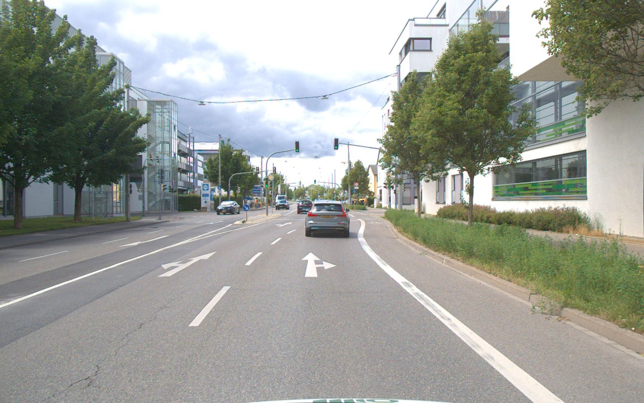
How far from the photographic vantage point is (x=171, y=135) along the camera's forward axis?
72.1 m

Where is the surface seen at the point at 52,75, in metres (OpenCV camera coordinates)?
(-14.99, -6.34, 29.50)

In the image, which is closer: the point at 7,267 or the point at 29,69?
the point at 7,267

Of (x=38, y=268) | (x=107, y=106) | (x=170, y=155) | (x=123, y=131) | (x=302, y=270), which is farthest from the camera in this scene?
(x=170, y=155)

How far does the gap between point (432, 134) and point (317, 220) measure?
6.53 m

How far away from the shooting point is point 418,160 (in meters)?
29.4

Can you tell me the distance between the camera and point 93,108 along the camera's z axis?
117 feet

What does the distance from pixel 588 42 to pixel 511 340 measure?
3973 mm

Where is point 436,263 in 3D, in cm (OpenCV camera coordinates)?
(270, 155, 1341)

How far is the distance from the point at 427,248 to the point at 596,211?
11032mm

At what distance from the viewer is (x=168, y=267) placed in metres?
12.3

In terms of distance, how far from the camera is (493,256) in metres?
11.7

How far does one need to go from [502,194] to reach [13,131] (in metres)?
28.2

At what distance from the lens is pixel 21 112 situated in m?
25.2

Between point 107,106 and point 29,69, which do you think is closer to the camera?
point 29,69

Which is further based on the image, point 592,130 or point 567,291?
point 592,130

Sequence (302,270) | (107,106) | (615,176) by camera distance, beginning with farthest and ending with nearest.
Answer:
(107,106) → (615,176) → (302,270)

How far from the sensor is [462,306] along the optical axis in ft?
26.1

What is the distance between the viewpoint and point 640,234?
20.3 meters

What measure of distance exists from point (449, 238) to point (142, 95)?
66799 millimetres

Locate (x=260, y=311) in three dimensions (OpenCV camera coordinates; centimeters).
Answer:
(-93, 149, 750)

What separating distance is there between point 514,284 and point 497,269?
1881 millimetres

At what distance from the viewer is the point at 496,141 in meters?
17.9
